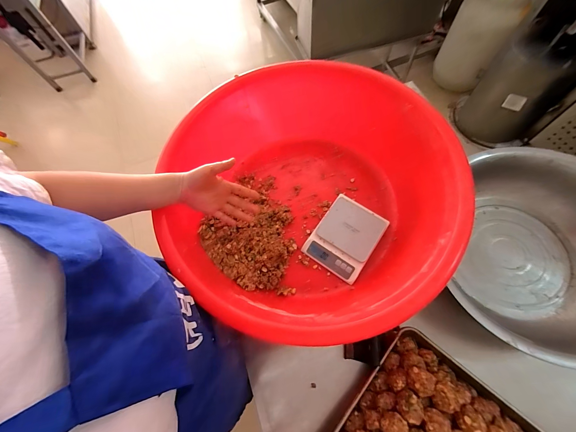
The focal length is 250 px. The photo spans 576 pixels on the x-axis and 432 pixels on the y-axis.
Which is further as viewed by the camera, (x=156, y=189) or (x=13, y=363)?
(x=156, y=189)

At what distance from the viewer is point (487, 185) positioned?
671mm

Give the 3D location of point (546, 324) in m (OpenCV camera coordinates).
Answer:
(0.558, 0.233, 0.539)

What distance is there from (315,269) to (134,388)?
1.550ft

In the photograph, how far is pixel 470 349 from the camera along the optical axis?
0.58 m

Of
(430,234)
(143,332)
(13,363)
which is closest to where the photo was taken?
(13,363)

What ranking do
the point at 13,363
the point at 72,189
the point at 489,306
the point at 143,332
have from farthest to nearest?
the point at 489,306, the point at 72,189, the point at 143,332, the point at 13,363

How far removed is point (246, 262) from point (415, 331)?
1.297 feet

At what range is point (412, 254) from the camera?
52.5cm

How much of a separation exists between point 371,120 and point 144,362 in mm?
700

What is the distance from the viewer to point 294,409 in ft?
1.69

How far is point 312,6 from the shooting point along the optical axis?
131.9 centimetres

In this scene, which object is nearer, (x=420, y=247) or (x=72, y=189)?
(x=72, y=189)

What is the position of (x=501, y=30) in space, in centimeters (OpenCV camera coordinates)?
(157.9, -136.8, 184.5)

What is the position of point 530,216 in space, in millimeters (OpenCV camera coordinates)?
(646, 1, 666)

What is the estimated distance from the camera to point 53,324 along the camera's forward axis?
6.91 inches

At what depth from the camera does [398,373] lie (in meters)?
0.49

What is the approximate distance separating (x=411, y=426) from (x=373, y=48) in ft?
6.24

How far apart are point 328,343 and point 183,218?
1.243ft

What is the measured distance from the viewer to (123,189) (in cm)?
44.8

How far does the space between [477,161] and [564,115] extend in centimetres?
139.2

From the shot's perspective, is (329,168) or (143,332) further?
(329,168)

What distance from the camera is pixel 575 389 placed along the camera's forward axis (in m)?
0.51
